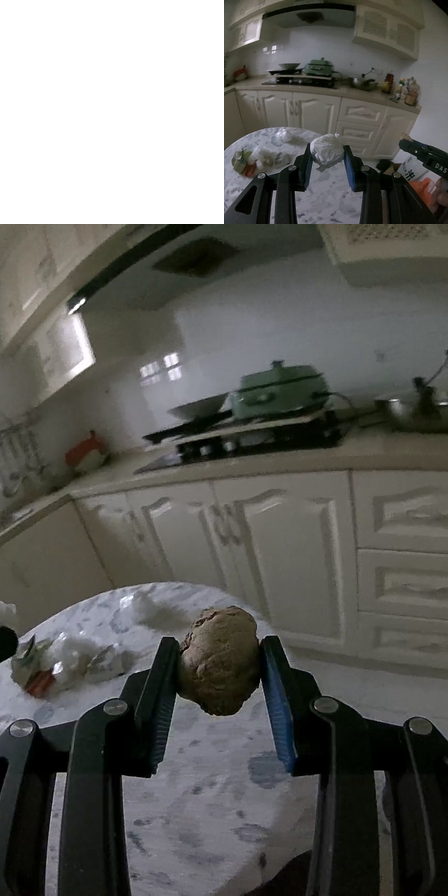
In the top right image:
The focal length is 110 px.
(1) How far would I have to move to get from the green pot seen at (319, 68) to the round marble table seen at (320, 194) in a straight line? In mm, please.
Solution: 924 millimeters
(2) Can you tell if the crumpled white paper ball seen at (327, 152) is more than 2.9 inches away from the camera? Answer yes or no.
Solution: Yes
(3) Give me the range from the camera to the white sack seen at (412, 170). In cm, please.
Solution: 69.7 centimeters
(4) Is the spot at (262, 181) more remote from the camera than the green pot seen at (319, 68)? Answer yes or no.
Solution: No
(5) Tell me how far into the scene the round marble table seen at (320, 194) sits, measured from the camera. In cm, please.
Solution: 24.0 centimeters
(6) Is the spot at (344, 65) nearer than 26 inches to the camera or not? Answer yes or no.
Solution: No
